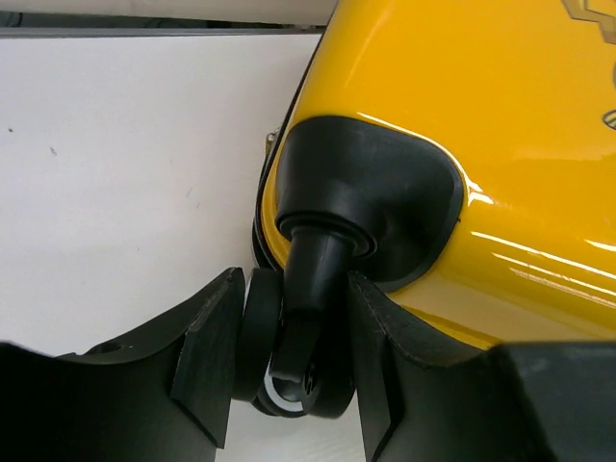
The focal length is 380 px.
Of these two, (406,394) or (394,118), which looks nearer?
(406,394)

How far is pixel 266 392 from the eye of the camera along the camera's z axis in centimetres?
14.0

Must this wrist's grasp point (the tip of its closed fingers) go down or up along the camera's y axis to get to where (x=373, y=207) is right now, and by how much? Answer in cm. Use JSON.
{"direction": "up", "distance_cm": 2.6}

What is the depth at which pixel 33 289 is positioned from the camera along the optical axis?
298mm

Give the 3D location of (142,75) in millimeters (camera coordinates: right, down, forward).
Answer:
(-184, -176, 409)

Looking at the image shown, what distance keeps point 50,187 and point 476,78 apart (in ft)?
1.163

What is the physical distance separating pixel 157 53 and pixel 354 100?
0.379 metres

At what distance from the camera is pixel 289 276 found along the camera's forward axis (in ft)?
0.431

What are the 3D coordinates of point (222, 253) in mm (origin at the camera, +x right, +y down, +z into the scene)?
(-80, 16, 343)

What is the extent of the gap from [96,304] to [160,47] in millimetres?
302

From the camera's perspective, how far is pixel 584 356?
0.033 meters

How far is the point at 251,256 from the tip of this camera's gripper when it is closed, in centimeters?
20.4

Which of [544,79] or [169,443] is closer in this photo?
[169,443]

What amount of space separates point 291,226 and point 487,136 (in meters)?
0.081

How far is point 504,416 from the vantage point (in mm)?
38

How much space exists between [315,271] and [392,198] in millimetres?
37

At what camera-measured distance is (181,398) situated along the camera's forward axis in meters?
0.076

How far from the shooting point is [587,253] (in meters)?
0.134

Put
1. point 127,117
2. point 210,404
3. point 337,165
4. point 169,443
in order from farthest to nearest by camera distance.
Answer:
point 127,117
point 337,165
point 210,404
point 169,443

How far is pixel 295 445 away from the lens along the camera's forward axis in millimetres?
290

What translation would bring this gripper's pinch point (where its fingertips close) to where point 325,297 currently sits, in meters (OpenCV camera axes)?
(0.011, 0.004, -0.022)

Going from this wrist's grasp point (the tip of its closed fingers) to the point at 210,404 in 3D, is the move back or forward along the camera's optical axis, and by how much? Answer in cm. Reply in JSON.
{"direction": "back", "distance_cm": 5.2}

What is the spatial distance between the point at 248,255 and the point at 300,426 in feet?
0.494

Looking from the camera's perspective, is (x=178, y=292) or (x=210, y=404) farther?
(x=178, y=292)

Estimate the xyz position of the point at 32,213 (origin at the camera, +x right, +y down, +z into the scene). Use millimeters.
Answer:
(-241, -20, 322)

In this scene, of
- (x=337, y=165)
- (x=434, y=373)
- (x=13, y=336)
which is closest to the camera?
(x=434, y=373)

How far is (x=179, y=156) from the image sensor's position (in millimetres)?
376
